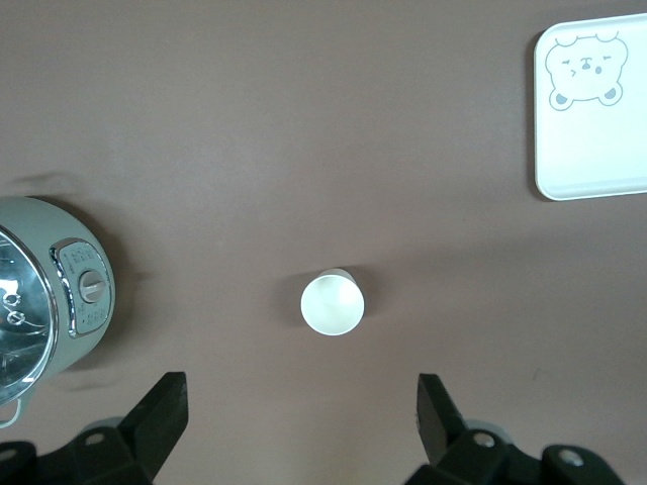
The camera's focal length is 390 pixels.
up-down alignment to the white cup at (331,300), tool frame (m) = down: 0.038
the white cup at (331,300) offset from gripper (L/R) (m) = right: 0.015
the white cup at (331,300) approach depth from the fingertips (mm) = 343
